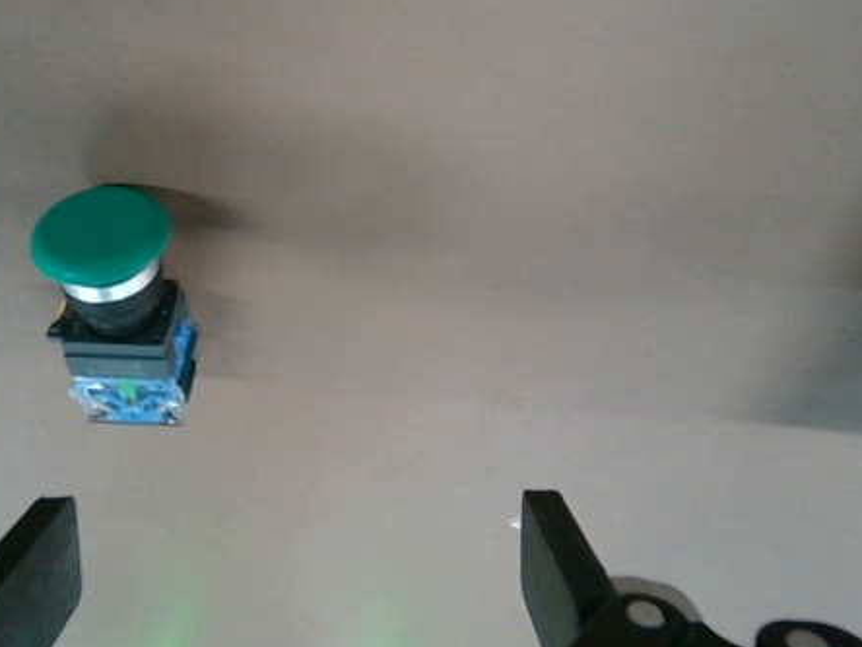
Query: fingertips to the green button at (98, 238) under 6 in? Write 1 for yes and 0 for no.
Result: 1
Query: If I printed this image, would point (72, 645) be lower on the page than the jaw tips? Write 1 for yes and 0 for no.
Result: 1
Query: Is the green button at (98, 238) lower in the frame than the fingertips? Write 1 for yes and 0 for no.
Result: 0
